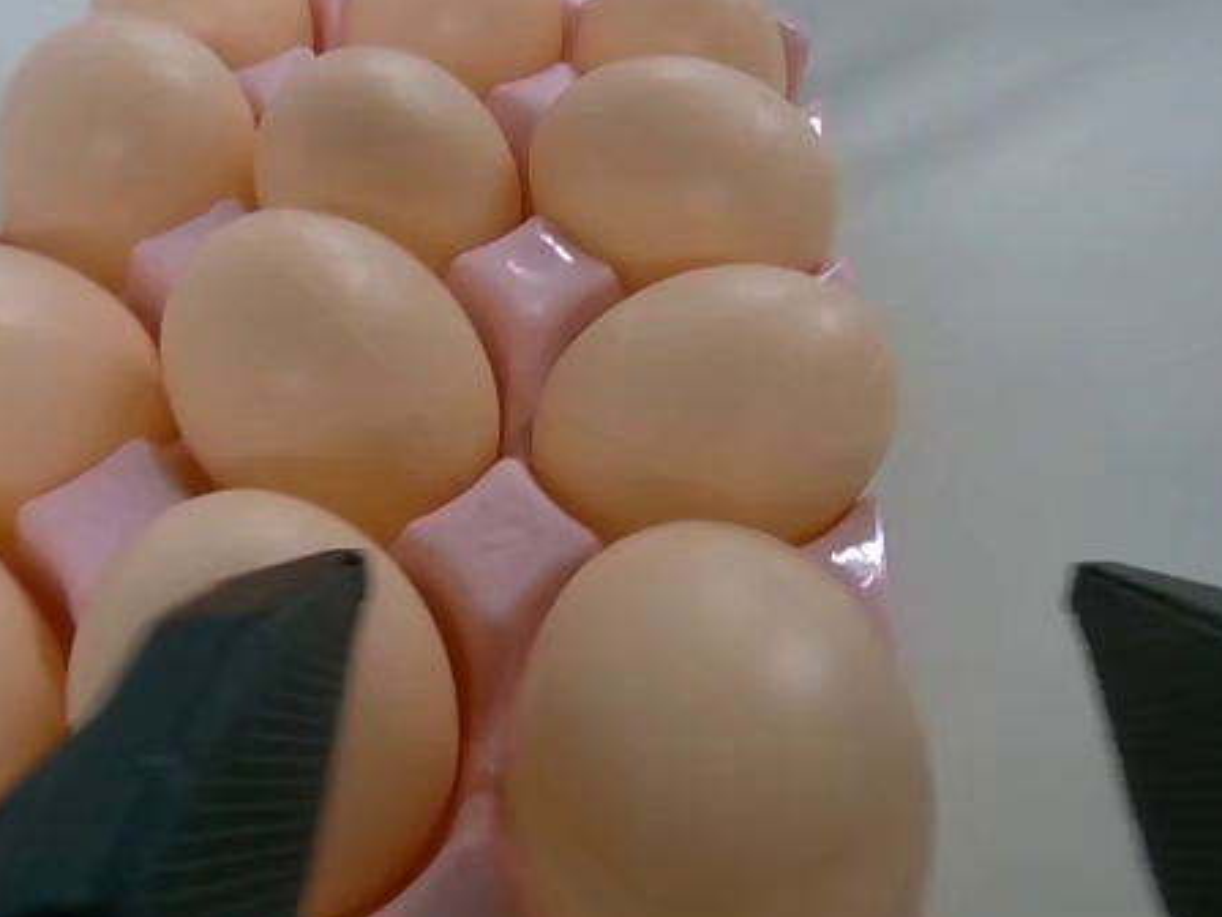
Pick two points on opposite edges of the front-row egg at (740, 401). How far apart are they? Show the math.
Physical size ≈ 4.4 cm
Opposite edges: (541, 399), (896, 404)
Apparent size = √((896 - 541)² + (404 - 399)²) = 355 px
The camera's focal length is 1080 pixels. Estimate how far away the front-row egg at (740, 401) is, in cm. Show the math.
Distance from the camera = focal length · physical size / apparent size = 1080 · 4.4 / 355 = 13.4 cm
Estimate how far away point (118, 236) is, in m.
0.158
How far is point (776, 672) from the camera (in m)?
0.093
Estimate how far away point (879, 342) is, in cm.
13.6
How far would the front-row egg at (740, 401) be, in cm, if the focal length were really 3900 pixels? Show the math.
Distance from the camera = focal length · physical size / apparent size = 3900 · 4.4 / 355 = 48.3 cm
